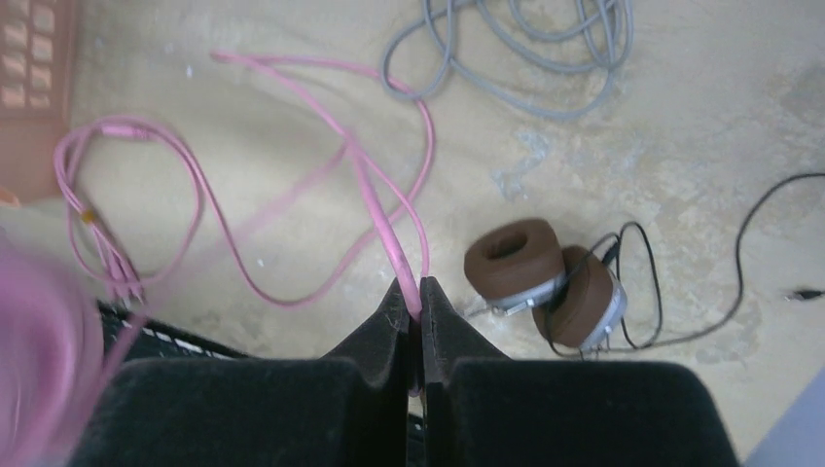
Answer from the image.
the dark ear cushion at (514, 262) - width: 7.3 centimetres
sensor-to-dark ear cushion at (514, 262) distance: 30.7 centimetres
